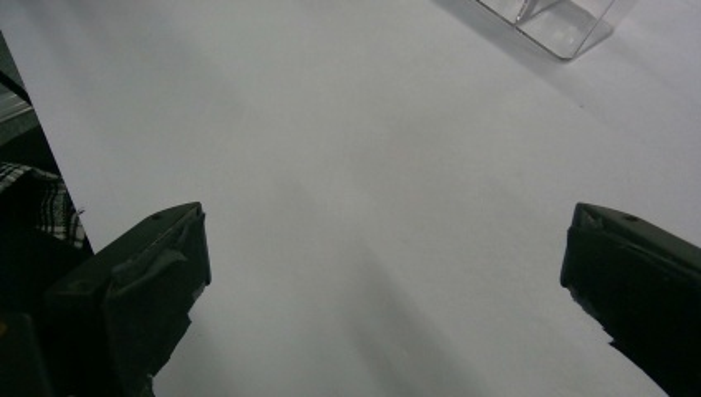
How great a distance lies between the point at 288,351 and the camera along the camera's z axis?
147 millimetres

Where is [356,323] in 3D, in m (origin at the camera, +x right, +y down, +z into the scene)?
(0.003, 0.053, 0.153)

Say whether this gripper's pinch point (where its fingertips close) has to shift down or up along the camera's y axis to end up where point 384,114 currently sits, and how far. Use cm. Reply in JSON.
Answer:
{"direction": "up", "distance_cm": 5.4}

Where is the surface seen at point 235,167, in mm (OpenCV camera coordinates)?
(-59, -16, 187)

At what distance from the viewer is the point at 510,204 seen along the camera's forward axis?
0.594 ft

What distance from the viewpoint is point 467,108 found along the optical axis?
20.9 centimetres

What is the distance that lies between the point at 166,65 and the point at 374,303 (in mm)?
188

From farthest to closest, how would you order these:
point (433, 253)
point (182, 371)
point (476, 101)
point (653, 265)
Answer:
1. point (476, 101)
2. point (433, 253)
3. point (182, 371)
4. point (653, 265)

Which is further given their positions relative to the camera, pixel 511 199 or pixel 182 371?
pixel 511 199

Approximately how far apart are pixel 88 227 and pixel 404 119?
0.169 m

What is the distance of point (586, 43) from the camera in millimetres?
236

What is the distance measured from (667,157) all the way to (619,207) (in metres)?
0.049

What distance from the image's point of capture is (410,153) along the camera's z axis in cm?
19.4

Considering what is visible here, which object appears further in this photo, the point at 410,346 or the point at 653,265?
the point at 410,346

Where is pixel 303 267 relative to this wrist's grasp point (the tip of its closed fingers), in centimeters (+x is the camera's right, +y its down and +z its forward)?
(-3.0, 2.5, 5.1)

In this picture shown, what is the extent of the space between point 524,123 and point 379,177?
93mm

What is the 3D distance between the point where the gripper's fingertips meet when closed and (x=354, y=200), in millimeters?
68

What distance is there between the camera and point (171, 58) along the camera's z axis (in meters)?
0.221

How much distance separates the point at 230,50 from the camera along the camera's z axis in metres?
0.226

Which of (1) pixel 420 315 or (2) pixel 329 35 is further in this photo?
(2) pixel 329 35

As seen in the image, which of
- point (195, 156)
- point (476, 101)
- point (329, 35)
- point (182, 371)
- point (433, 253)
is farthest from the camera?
point (329, 35)

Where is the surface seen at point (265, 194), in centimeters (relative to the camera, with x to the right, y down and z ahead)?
(-4.2, -0.2, 18.0)

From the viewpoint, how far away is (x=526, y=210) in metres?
0.179

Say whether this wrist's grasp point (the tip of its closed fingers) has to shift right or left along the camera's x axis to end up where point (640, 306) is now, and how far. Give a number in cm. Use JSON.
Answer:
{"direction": "right", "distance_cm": 4.6}

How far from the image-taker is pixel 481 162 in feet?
0.630

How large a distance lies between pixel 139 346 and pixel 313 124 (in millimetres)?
155

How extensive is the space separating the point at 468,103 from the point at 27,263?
277 millimetres
